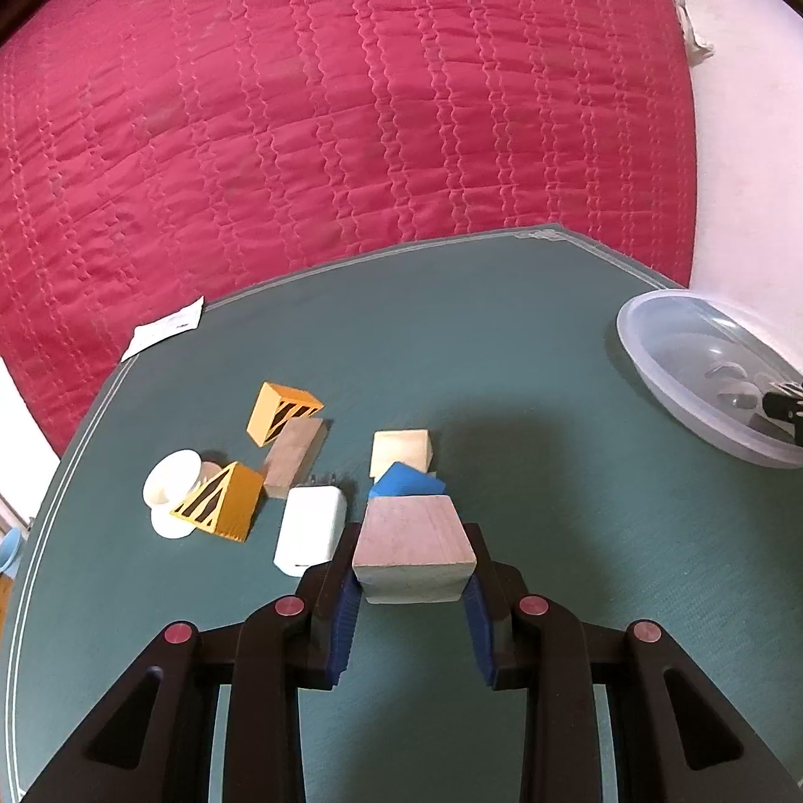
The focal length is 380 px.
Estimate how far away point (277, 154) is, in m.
0.457
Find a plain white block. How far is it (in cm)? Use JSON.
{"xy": [314, 514], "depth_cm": 18.1}
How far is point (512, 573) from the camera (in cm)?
9.1
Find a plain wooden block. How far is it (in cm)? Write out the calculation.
Location: (414, 553)
Edges: (355, 551), (471, 548)
Size in the image = √((471 - 355)² + (551 - 548)²) = 116 px
Actual size ≈ 3.0 cm
Depth = focal length · actual size / size in the image = 380 · 3.0 / 116 = 9.8 cm
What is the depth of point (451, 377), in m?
0.282
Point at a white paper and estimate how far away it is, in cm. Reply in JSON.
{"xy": [184, 319], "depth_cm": 49.3}
